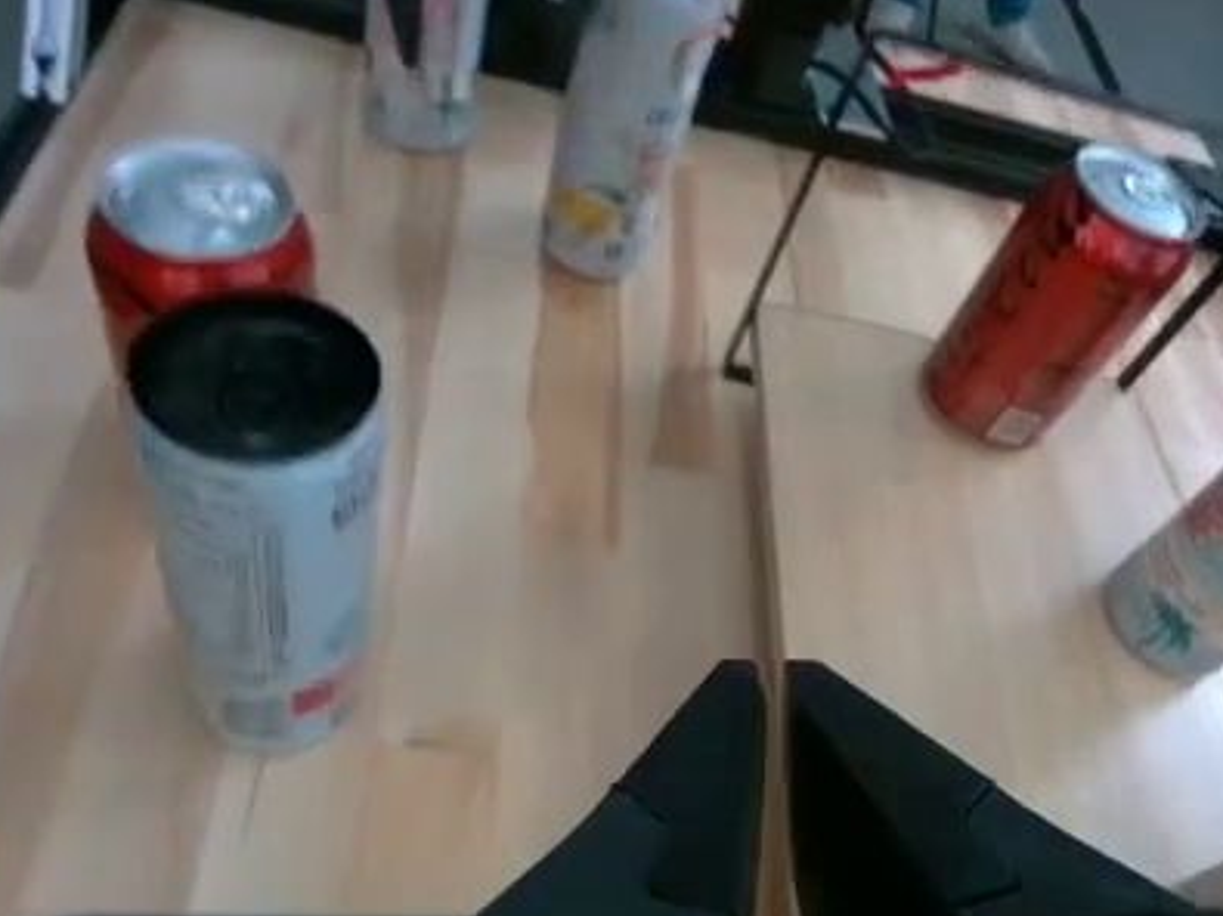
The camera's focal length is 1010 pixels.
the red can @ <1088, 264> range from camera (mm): 371
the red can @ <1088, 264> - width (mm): 60
